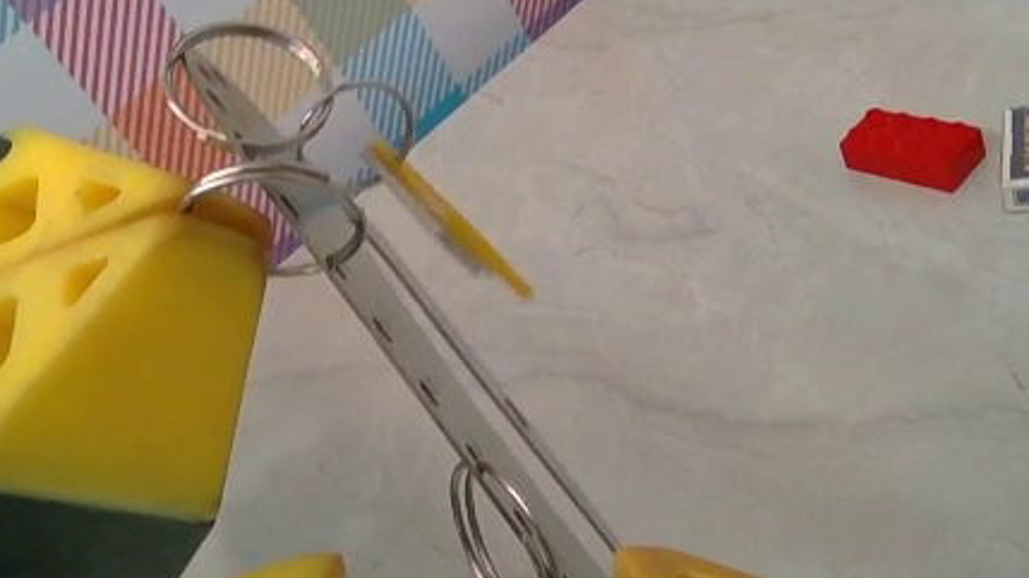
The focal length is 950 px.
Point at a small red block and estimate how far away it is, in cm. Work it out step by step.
Location: (922, 149)
Edges: (905, 181), (919, 118)
Span in the image = sqrt((919 - 905)^2 + (181 - 118)^2) = 65 px
Actual span ≈ 3.4 cm
Distance from the camera = focal length * actual span / span in the image = 950 * 3.4 / 65 = 49.7 cm
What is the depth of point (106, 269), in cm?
10.8
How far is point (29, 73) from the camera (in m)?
0.68
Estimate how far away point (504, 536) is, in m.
0.46
